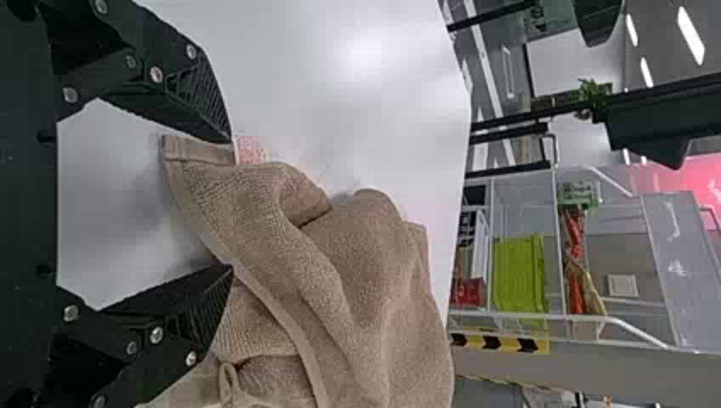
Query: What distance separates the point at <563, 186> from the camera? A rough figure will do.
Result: 170 cm.
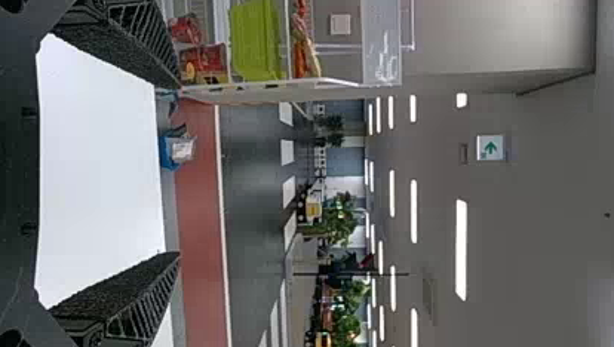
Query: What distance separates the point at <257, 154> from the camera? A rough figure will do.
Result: 478 cm.
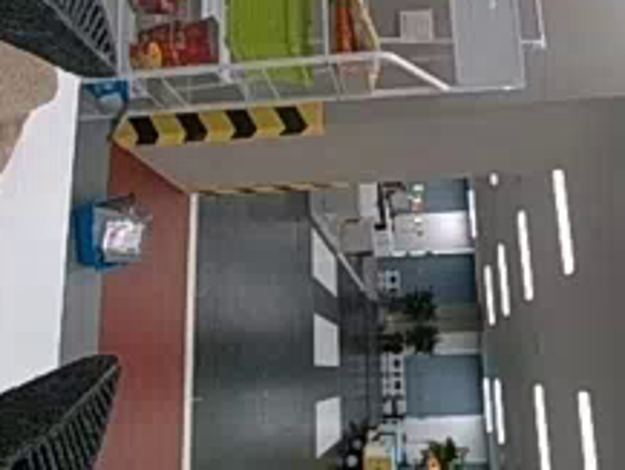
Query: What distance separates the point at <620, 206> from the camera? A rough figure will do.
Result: 466 cm.
